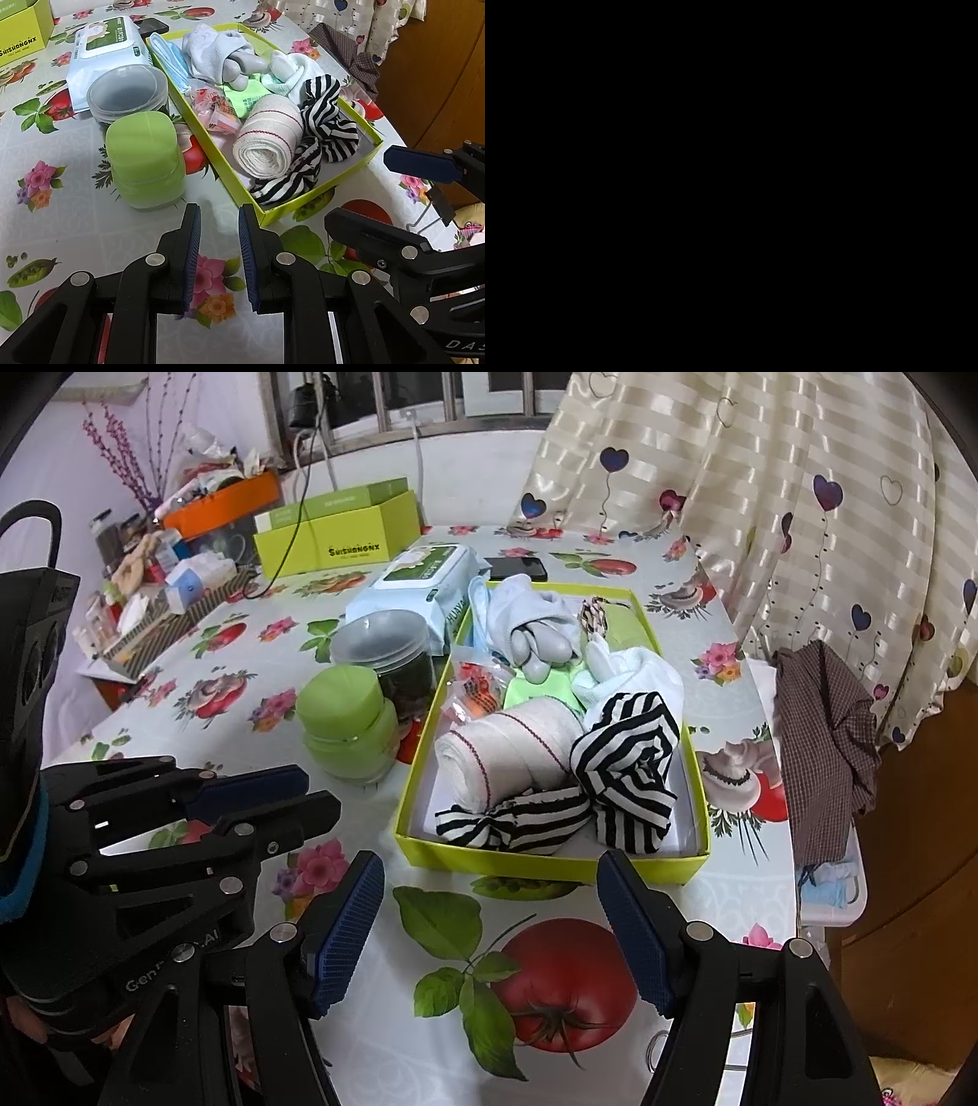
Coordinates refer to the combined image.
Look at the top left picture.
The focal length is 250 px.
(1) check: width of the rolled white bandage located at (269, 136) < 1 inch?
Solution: no
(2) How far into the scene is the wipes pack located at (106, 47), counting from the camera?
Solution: ~9.1 inches
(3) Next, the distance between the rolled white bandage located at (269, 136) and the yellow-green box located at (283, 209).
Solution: ~2.1 inches
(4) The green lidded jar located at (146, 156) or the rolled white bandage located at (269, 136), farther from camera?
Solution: the rolled white bandage
